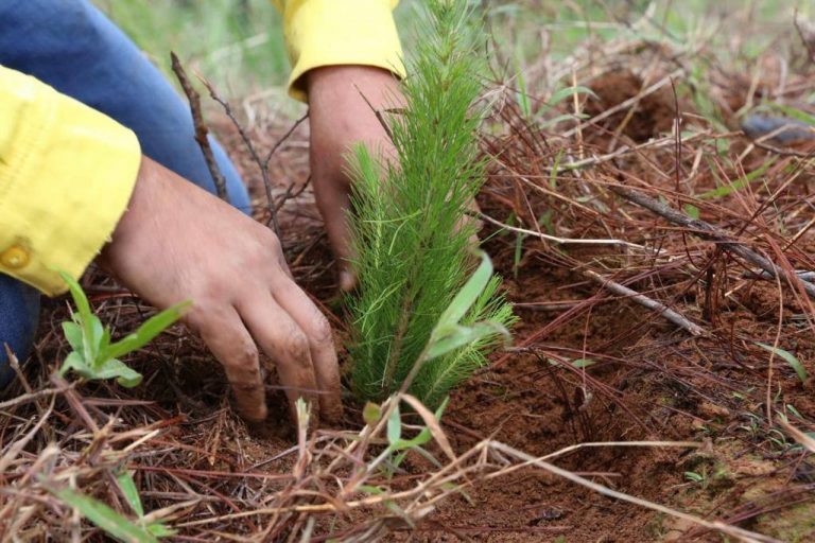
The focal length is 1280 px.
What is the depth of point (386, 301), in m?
0.658
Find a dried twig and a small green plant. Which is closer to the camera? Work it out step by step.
Dried twig: pixel (252, 152), depth ≈ 81.5 cm
Small green plant: pixel (100, 345), depth ≈ 58.0 cm
Depths: 58.0 < 81.5
Answer: small green plant
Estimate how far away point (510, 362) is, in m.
0.757
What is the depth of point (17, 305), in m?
0.694
